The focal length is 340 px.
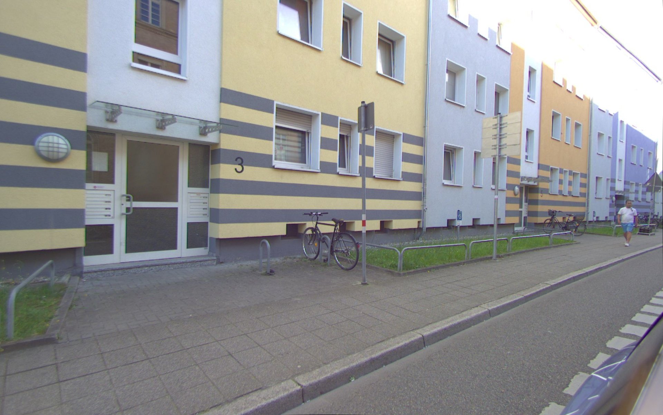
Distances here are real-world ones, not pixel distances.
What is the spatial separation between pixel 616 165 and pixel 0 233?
101ft

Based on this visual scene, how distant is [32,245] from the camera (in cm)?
475

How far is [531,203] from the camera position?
16878 millimetres

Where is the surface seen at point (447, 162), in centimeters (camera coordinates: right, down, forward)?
(453, -150, 1297)

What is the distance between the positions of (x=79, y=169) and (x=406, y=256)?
599 cm

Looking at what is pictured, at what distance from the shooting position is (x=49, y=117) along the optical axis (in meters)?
4.85

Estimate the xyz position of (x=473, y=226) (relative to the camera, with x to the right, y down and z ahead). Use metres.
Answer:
(5.69, 0.85, 13.36)

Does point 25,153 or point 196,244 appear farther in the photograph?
point 196,244

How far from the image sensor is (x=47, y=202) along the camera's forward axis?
4864mm

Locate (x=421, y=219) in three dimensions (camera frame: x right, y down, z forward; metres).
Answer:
(3.02, 0.49, 11.02)

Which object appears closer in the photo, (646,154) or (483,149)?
(483,149)

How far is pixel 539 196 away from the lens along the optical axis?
54.5 ft

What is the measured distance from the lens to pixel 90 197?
5547 mm

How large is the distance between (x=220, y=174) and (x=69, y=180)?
7.61 feet

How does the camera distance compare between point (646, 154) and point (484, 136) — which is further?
point (646, 154)

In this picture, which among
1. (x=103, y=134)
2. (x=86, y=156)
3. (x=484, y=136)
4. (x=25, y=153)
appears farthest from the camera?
(x=484, y=136)

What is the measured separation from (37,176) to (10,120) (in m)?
0.74

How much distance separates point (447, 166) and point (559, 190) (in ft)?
30.9

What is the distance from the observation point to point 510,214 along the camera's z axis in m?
14.7

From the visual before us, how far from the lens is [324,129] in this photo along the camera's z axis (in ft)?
26.9

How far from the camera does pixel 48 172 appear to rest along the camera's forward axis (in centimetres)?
485

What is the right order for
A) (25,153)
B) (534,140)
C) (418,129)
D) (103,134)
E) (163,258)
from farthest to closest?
(534,140)
(418,129)
(163,258)
(103,134)
(25,153)

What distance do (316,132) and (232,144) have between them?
2282 millimetres
